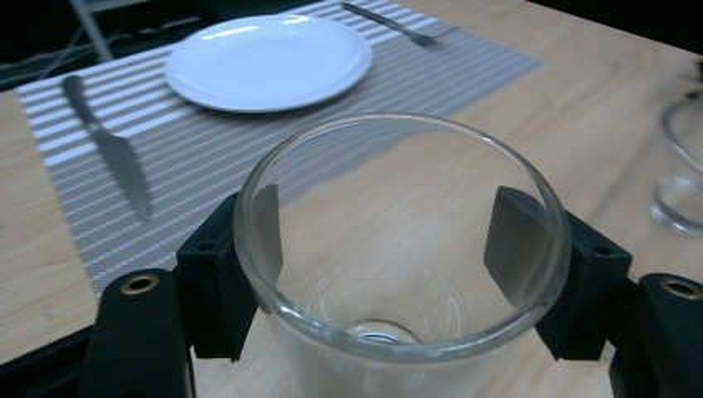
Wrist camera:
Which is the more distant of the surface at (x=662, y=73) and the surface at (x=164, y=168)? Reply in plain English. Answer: I'd go with the surface at (x=662, y=73).
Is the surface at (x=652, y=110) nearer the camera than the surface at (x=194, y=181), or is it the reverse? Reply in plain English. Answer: That would be the surface at (x=194, y=181).
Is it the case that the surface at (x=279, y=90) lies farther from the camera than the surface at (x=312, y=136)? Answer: yes
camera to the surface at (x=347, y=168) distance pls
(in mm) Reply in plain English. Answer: The camera is 113 mm from the surface at (x=347, y=168).
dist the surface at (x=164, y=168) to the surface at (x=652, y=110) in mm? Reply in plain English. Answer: My estimate is 426 mm.
